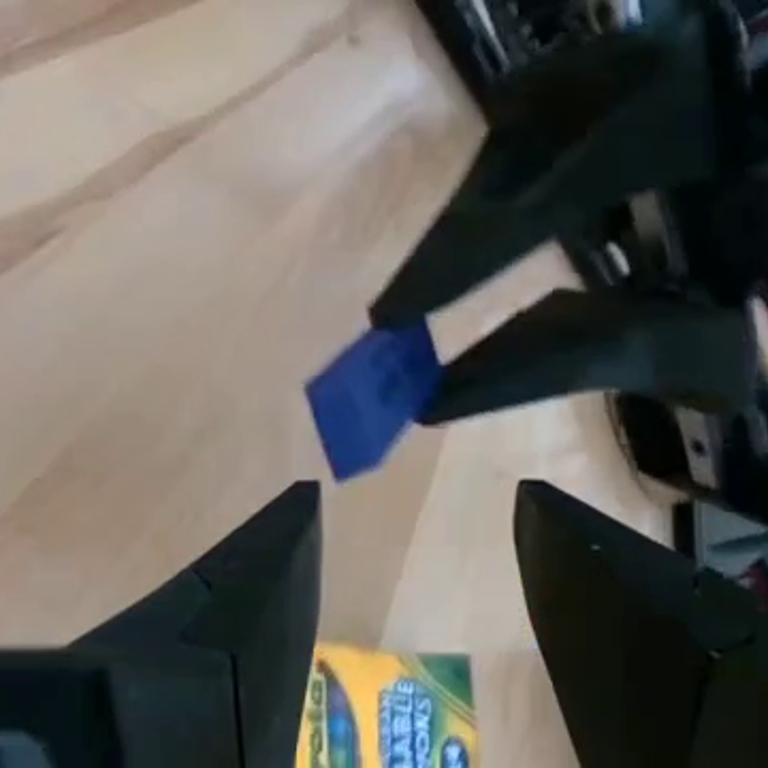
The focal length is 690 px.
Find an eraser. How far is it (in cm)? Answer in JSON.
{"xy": [374, 400], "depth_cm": 13.4}
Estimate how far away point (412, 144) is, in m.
0.45
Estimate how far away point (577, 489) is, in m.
0.47
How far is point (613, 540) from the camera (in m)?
0.08
